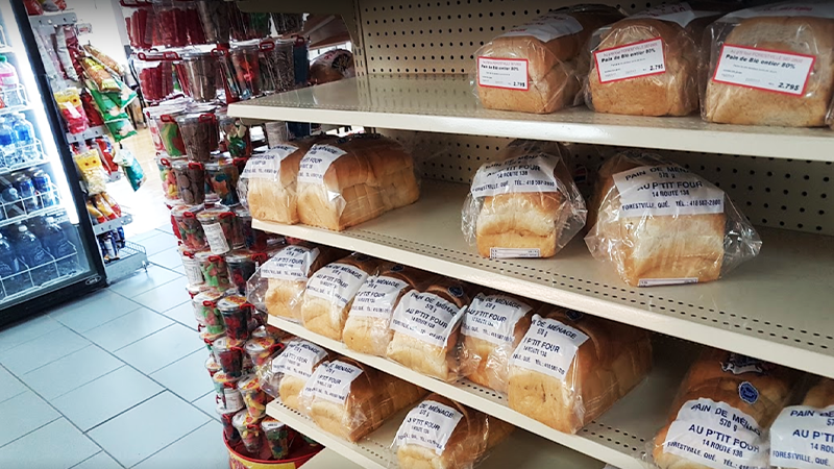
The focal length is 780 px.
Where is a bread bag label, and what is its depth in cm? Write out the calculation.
Location: (665, 193)
Endpoints: (617, 189), (724, 197)
Apparent span = sqrt((724 - 617)**2 + (197 - 189)**2) = 107 px
Actual span ~ 12.3 cm
Distance = focal length * actual span / apparent span = 780 * 12.3 / 107 = 89.7 cm
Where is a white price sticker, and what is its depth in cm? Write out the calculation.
Location: (764, 69)
Endpoints: (717, 65), (810, 74)
Apparent span = sqrt((810 - 717)**2 + (74 - 65)**2) = 93 px
Actual span ~ 9.1 cm
Distance = focal length * actual span / apparent span = 780 * 9.1 / 93 = 76.3 cm
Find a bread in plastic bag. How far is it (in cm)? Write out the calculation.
Location: (666, 223)
Endpoints: (595, 196), (754, 256)
Apparent span = sqrt((754 - 595)**2 + (256 - 196)**2) = 170 px
Actual span ~ 19.6 cm
Distance = focal length * actual span / apparent span = 780 * 19.6 / 170 = 89.9 cm
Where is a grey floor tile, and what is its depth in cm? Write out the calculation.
Location: (105, 397)
Endpoints: (62, 413), (152, 380)
Apparent span = sqrt((152 - 62)**2 + (413 - 380)**2) = 96 px
Actual span ~ 25.0 cm
Distance = focal length * actual span / apparent span = 780 * 25.0 / 96 = 203.1 cm
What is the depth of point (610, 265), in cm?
96.0
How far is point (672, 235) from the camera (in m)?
0.89
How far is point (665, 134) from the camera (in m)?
0.80
